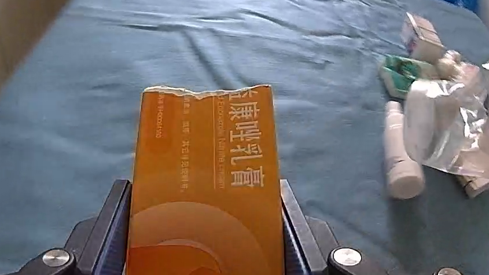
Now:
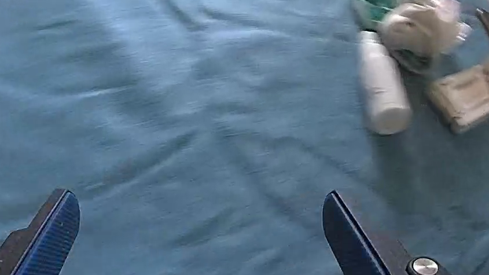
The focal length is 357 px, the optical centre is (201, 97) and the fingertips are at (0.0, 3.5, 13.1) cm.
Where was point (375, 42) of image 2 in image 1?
[399, 113]
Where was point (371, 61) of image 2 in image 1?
[394, 131]
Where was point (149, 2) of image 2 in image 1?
[192, 69]
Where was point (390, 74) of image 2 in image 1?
[411, 144]
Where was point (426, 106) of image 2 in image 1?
[442, 172]
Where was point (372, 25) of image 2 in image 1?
[398, 94]
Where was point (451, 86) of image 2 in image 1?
[468, 151]
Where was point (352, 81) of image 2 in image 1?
[375, 150]
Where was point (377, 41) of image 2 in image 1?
[400, 111]
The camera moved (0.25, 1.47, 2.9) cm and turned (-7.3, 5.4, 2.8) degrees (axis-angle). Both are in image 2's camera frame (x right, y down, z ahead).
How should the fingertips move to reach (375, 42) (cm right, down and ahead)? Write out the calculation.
Same point in image 1: (399, 113)
Lens distortion: too large to triangulate
Estimated depth ≈ 27.5 cm
Right of the camera ≈ 14.7 cm
Down from the camera ≈ -4.6 cm
From the fingertips = (right, down, depth) - fingertips = (14.7, -4.6, 27.5) - (0.0, 3.5, 13.1) = (14.7, -8.1, 14.4) cm
Between the fingers? no
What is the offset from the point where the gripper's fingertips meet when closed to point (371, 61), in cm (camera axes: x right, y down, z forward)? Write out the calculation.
Same point in image 1: (394, 131)
Lens distortion: too large to triangulate
Estimated depth ≈ 25.7 cm
Right of the camera ≈ 13.4 cm
Down from the camera ≈ -2.8 cm
From the fingertips = (right, down, depth) - fingertips = (13.4, -2.8, 25.7) - (0.0, 3.5, 13.1) = (13.4, -6.3, 12.6) cm
Between the fingers? no
